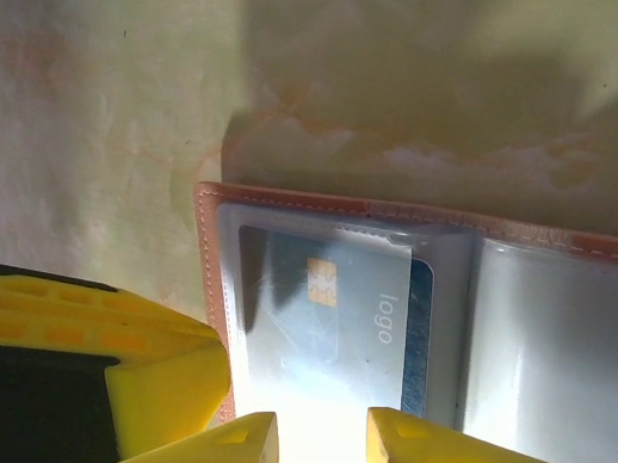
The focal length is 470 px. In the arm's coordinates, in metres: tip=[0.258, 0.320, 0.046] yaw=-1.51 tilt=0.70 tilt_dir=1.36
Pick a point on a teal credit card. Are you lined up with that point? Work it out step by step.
Teal credit card: at (329, 316)
Spot straight below the gripper: (369, 393)
Error right in the picture ≈ -0.011 m
Error up in the picture ≈ 0.017 m
Picture right, in the arm's axes = (cos(yaw), sin(yaw)) = (cos(-1.51), sin(-1.51)) = (0.061, -0.998)
Picture up, in the arm's axes = (-sin(yaw), cos(yaw)) = (0.998, 0.061)
Move = error right × picture right + error up × picture up = -0.011 × (0.061, -0.998) + 0.017 × (0.998, 0.061) = (0.016, 0.012) m
Goal = tip + move = (0.258, 0.320) + (0.016, 0.012) = (0.274, 0.332) m
Distance to move = √(0.016² + 0.012²) = 0.02000 m
Lined up (within 0.02 m)? 0.02000 ≥ 0.02, so no
